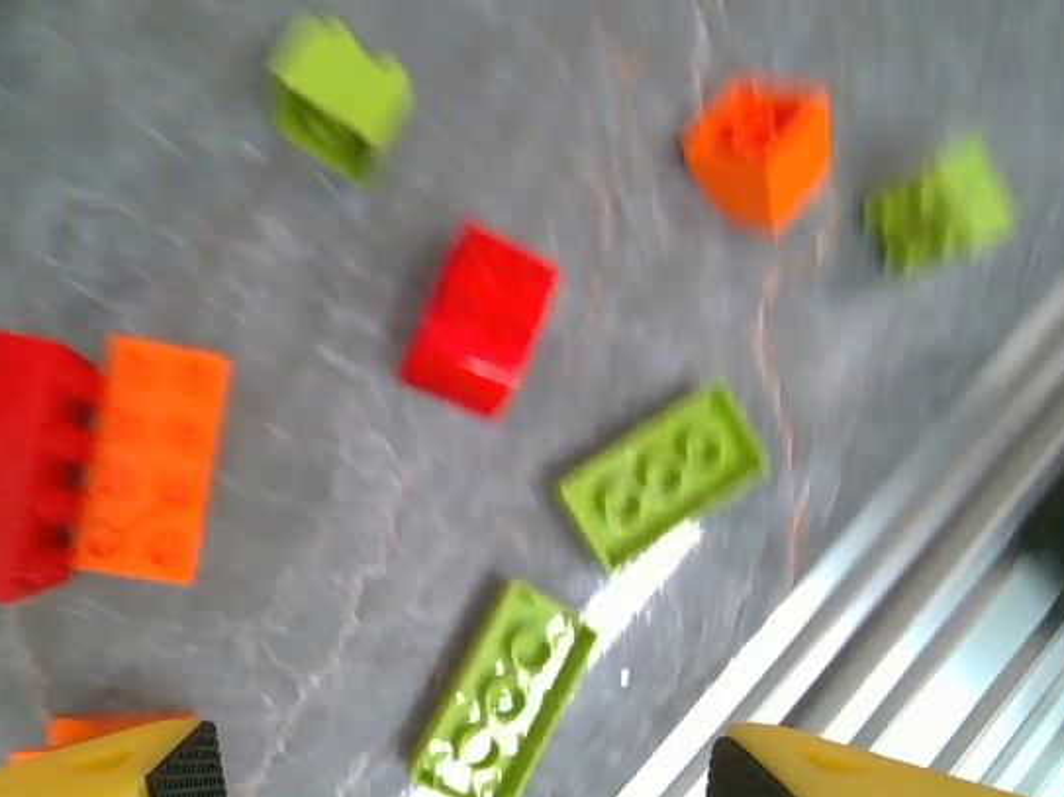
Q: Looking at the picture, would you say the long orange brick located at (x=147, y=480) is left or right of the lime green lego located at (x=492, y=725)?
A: Left.
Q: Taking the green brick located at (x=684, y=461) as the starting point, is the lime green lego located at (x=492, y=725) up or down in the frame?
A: Down.
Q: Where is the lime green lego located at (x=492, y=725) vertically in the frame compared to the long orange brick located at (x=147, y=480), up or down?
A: Down.
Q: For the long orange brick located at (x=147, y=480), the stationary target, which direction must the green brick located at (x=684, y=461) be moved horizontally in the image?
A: Left.
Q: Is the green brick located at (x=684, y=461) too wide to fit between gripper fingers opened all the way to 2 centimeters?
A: Yes.
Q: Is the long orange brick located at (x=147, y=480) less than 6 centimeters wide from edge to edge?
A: Yes.
